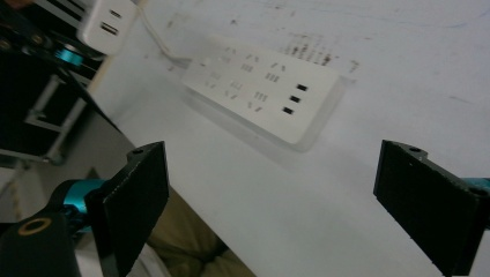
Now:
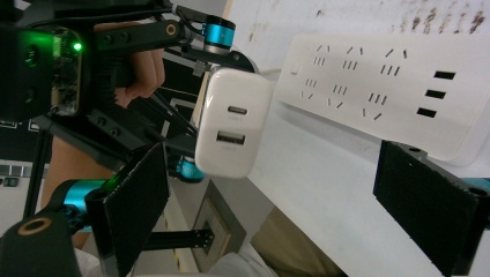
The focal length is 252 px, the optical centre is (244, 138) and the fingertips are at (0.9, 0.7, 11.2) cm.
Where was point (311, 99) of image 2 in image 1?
[213, 89]
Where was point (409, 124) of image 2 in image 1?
[277, 117]
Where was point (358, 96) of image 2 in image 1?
[248, 92]
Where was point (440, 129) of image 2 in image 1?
[294, 123]
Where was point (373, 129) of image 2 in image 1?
[254, 119]
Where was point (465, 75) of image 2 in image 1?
[313, 90]
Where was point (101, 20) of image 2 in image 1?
out of view
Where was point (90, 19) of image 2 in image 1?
out of view
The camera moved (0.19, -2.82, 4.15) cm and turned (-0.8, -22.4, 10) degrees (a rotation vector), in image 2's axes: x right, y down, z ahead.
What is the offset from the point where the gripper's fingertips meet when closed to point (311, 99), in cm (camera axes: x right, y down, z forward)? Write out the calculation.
Same point in image 1: (213, 89)
Lens distortion: small
Without the rotation = (213, 89) rotated by (0.8, 22.4, -10) degrees = (304, 82)
Shift in y = 82 − 99 = -17 px
Pixels from centre = 82 − 138 = -56 px
Depth = (focal length × move down − pixels from centre × move ahead) / shift = (252 × (-2.82) − (-56) × 4.15) / (-17) = (-710.64 − (-232.4)) / (-17) = -478.24 / (-17) = 28.1 cm
Right of the camera = (x − centre x) × depth / focal length = (311 − 244) × 28.1 / 252 = 7.5 cm
Down from the camera = (y − centre y) × depth / focal length = (99 − 138) × 28.1 / 252 = -4.3 cm
From the fingertips = (right, down, depth) − fingertips = (7.5, -4.3, 28.1) − (0.9, 0.7, 11.2) = (6.6, -5.0, 16.9) cm
Between the fingers? no
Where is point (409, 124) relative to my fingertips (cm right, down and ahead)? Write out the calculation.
Same point in image 1: (277, 117)
Lens distortion: small
Without the rotation = (277, 117) rotated by (0.8, 22.4, -10) degrees = (383, 95)
Shift in y = 95 − 124 = -29 px
Pixels from centre = 95 − 138 = -43 px
Depth = (focal length × move down − pixels from centre × move ahead) / shift = (252 × (-2.82) − (-43) × 4.15) / (-29) = (-710.64 − (-178.45)) / (-29) = -532.19 / (-29) = 18.4 cm
Right of the camera ≈ 12.2 cm
Down from the camera ≈ -1.0 cm
From the fingertips = (right, down, depth) − fingertips = (12.2, -1.0, 18.4) − (0.9, 0.7, 11.2) = (11.3, -1.7, 7.2) cm
Between the fingers? no
